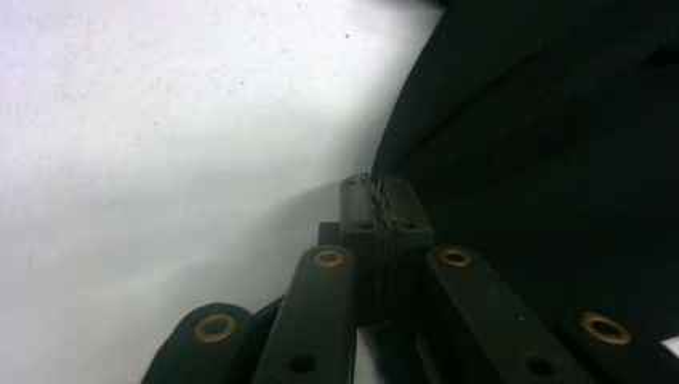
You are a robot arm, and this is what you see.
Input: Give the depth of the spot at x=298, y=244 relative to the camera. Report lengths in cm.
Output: 11.2 cm or so.
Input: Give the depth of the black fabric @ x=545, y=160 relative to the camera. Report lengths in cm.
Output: 12.8 cm or so.
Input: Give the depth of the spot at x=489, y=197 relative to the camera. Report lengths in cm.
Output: 11.9 cm or so.
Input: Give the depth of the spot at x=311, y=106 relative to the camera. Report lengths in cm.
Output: 12.9 cm or so.
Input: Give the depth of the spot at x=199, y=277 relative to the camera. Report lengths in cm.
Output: 10.4 cm or so.
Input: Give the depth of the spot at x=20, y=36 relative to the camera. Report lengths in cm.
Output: 12.3 cm or so.
